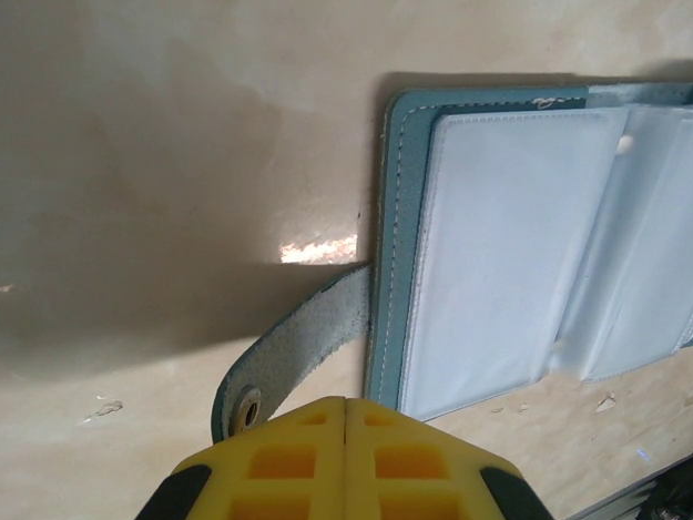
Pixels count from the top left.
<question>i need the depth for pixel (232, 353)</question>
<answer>~10.6cm</answer>
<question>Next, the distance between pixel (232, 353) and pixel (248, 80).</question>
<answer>~6.2cm</answer>
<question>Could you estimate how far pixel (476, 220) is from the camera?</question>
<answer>~11.0cm</answer>
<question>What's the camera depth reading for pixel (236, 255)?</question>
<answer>~9.4cm</answer>
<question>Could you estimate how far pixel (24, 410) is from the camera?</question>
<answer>~9.0cm</answer>
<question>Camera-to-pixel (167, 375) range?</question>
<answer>~10.1cm</answer>
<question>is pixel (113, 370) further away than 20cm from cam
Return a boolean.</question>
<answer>false</answer>
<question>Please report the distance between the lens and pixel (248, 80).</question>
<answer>~8.0cm</answer>
